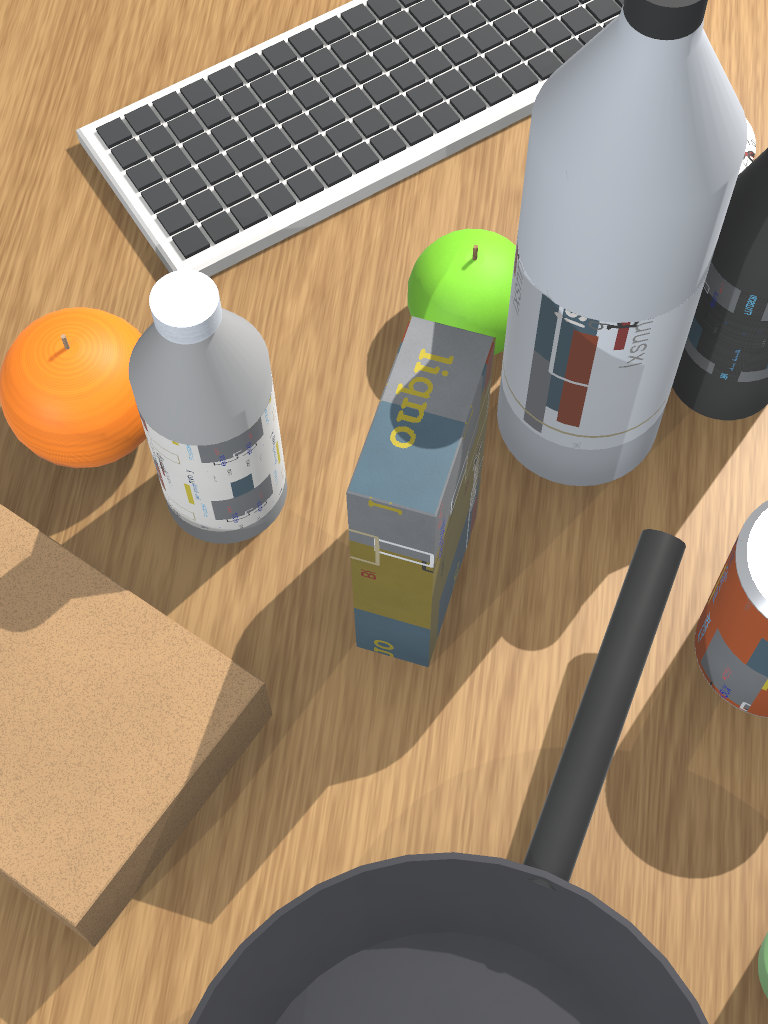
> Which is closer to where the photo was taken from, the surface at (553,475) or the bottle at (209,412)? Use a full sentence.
When the surface at (553,475) and the bottle at (209,412) are compared by distance to the camera, the closer is the bottle at (209,412).
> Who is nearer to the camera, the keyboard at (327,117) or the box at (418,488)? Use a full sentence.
Of the keyboard at (327,117) and the box at (418,488), nearest the camera position is the box.
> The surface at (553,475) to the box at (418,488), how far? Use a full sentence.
The Euclidean distance from the surface at (553,475) to the box at (418,488) measures 20.3 cm.
